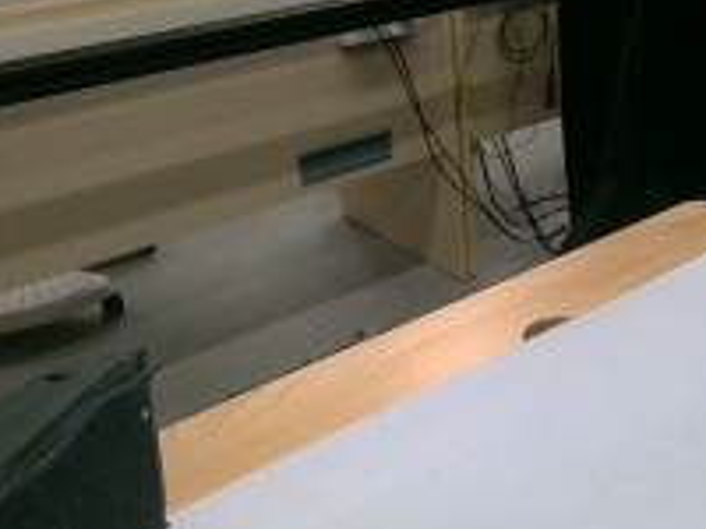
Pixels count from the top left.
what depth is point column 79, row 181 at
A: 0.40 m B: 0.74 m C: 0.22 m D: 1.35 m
D
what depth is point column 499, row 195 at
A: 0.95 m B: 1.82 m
B
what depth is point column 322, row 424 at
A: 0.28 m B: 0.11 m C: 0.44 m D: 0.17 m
C
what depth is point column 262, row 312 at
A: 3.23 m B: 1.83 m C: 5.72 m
B
